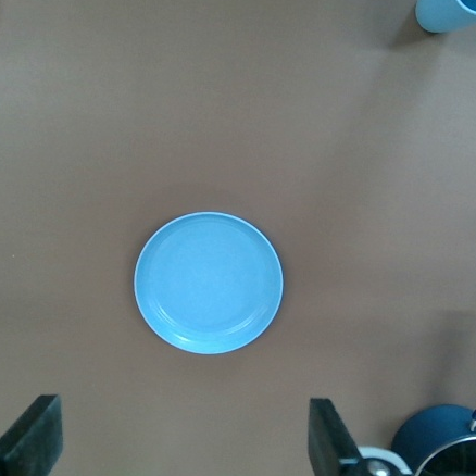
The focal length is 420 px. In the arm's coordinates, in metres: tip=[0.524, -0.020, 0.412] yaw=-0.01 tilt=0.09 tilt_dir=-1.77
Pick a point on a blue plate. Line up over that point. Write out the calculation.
Blue plate: pixel (208, 274)
Going straight down, the gripper lands at: (210, 237)
Offset right in the picture ≈ -0.004 m
Offset up in the picture ≈ -0.051 m
Picture right, in the arm's axes = (cos(yaw), sin(yaw)) = (cos(-0.01), sin(-0.01)) = (1.000, -0.010)
Picture up, in the arm's axes = (-sin(yaw), cos(yaw)) = (0.010, 1.000)
Move = offset right × picture right + offset up × picture up = -0.004 × (1.000, -0.010) + (-0.051) × (0.010, 1.000) = (-0.005, -0.051) m
Goal = tip + move = (0.524, -0.020) + (-0.005, -0.051) = (0.519, -0.071) m
Length of the move = √((-0.005)² + (-0.051)²) = 0.051 m
Lined up before the move (within 0.02 m)? 0.051 ≥ 0.02, so no
